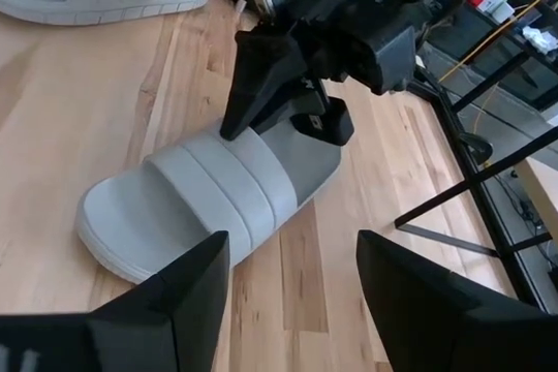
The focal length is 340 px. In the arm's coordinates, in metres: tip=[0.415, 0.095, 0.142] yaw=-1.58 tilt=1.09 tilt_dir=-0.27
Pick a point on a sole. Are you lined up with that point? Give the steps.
Sole: pixel (51, 16)
Spot straight below the gripper: (176, 345)
Offset right in the image ≈ -0.165 m
Offset up in the image ≈ 0.249 m
Image right, in the arm's axes = (cos(yaw), sin(yaw)) = (cos(-1.58), sin(-1.58)) = (-0.009, -1.000)
Image up, in the arm's axes = (-sin(yaw), cos(yaw)) = (1.000, -0.009)
Move = offset right * image right + offset up * image up = -0.165 * (-0.009, -1.000) + 0.249 * (1.000, -0.009) = (0.250, 0.163) m
Target = tip + move = (0.415, 0.095) + (0.250, 0.163) = (0.665, 0.258) m
Length of the move = sqrt(0.250^2 + 0.163^2) = 0.298 m
Lined up (within 0.02 m)? 0.298 >= 0.02, so no
